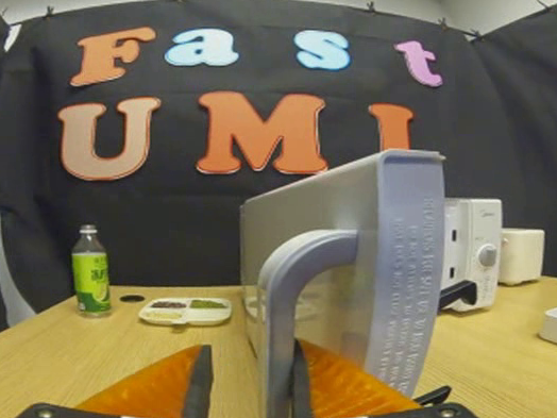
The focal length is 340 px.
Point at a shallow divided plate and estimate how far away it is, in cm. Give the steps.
Location: (185, 312)
Endpoints: (139, 311), (232, 311)
Span in pixels = 232 − 139 = 93 px
Real span ≈ 17.3 cm
Depth = focal length × real span / span in pixels = 340 × 17.3 / 93 = 63.2 cm
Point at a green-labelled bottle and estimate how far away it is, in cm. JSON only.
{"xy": [90, 270], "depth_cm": 55.0}
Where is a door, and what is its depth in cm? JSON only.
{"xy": [359, 254], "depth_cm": 12.6}
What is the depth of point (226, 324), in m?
0.56
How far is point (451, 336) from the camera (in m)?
0.40
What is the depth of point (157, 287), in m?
0.88
